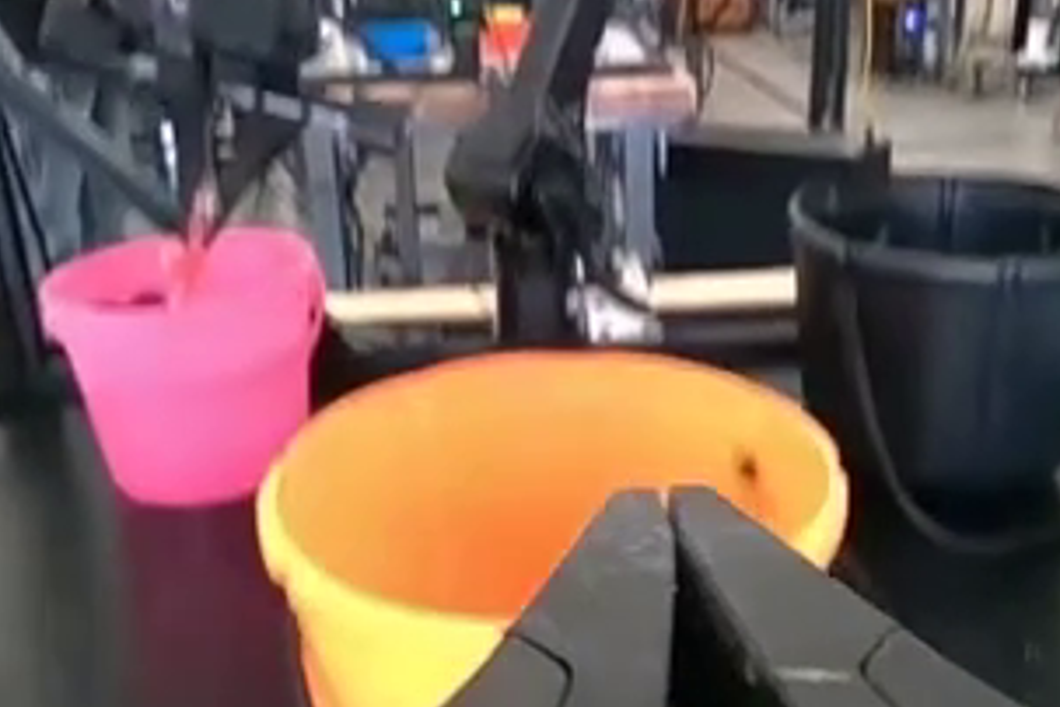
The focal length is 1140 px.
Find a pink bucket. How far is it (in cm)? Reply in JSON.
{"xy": [187, 355], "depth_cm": 57.0}
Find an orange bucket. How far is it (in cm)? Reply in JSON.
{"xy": [435, 488], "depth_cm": 41.2}
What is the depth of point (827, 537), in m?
0.30
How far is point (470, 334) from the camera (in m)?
0.80
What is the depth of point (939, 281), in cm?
51.1
